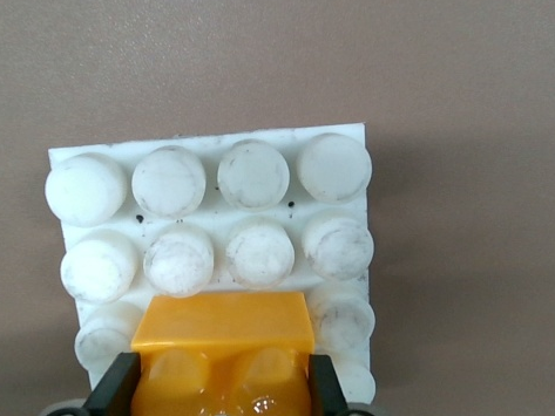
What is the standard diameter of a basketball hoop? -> A standard basketball hoop has an inner diameter of 18 inches, or approximately 46 centimetres.
Does the camera see the surface at (235, 237) from a shorter distance than the yellow block at pixel (222, 354)? (yes/no) -> no
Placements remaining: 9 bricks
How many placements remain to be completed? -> There are 9 bricks remaining to be placed.
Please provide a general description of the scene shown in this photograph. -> A white plate covered with rows of round studs rests on a plain brown surface. A glossy orange-yellow toy brick is at the bottom of the view, between two dark gripper fingers. The white studs show some grey smudges and scuff marks.
What is the direct line distance between the surface at (26, 154) and the yellow block at pixel (222, 354)? Measure in cm. Just the number. -> 11.5
I need to know which is nearer the camera, the surface at (393, 341) or the surface at (26, 154). -> surface at (26, 154)
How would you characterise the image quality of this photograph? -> Slightly soft and grainy
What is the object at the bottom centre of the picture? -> An orange-yellow toy brick
